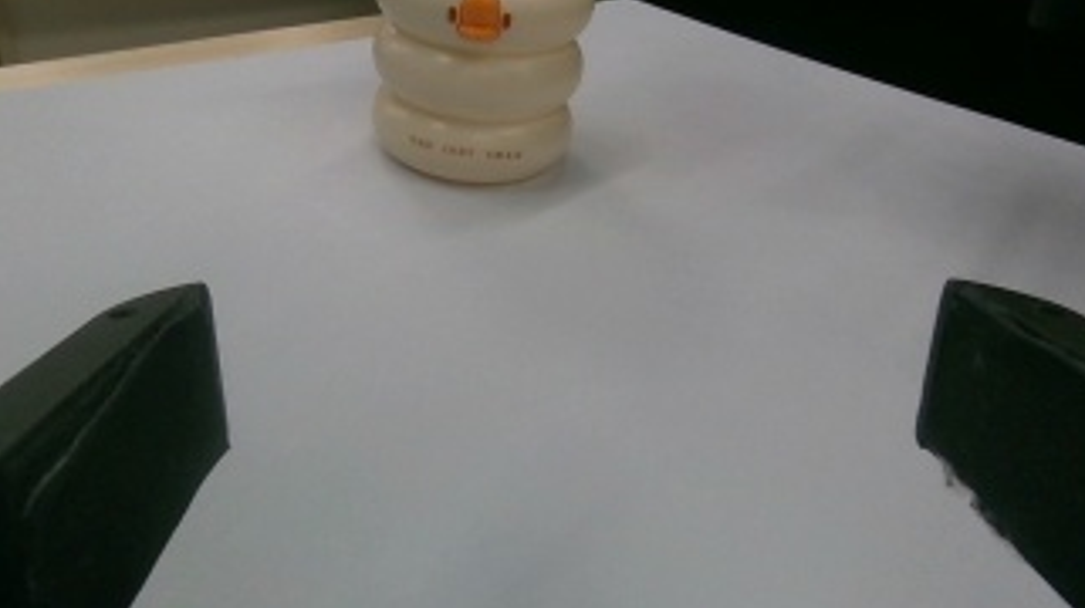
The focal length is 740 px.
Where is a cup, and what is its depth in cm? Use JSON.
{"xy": [485, 21], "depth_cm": 30.5}
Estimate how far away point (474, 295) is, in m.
0.283
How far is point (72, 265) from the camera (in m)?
0.273
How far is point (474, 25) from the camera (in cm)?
30.6
